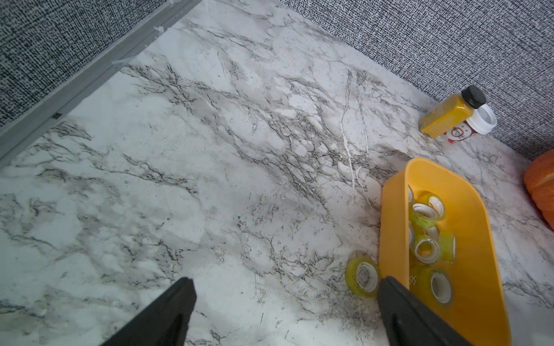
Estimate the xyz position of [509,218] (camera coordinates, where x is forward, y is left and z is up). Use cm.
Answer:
(42.0, -49.1, -8.6)

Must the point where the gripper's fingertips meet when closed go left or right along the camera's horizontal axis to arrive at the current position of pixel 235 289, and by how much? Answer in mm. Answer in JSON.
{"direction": "left", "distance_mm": 56}

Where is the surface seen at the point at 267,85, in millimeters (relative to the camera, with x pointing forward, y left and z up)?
(347, 27, 151)

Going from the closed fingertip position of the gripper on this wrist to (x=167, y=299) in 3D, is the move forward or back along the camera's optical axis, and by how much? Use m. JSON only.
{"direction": "back", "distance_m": 0.019}

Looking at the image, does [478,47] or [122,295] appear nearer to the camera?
[122,295]

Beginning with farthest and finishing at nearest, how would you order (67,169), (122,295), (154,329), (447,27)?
1. (447,27)
2. (67,169)
3. (122,295)
4. (154,329)

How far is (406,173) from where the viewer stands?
285 mm

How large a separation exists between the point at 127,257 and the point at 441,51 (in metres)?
0.683

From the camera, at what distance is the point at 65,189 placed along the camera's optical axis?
210 millimetres

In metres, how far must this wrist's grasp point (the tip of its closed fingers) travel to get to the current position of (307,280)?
0.178

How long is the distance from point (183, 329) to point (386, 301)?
0.301 ft

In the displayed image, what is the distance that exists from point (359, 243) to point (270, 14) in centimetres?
46.6

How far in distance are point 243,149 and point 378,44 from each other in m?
0.437

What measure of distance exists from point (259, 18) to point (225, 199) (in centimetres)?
37.2

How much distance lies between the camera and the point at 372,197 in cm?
33.0

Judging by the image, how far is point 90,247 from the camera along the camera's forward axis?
20.0 centimetres

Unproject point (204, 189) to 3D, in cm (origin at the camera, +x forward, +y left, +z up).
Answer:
(25.3, 10.3, -1.6)

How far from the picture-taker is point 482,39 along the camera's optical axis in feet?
1.352

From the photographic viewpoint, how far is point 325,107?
37.1cm

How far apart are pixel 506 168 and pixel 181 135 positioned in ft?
2.403

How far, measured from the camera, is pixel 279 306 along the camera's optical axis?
23.3 cm

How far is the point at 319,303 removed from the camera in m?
0.247

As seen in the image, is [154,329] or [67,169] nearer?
[154,329]

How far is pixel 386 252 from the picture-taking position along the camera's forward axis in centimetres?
27.6

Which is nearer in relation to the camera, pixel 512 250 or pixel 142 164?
pixel 142 164

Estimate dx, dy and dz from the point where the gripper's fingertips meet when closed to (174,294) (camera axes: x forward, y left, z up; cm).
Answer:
(-1.5, 4.5, 0.5)

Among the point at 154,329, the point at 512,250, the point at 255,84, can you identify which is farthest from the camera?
the point at 512,250
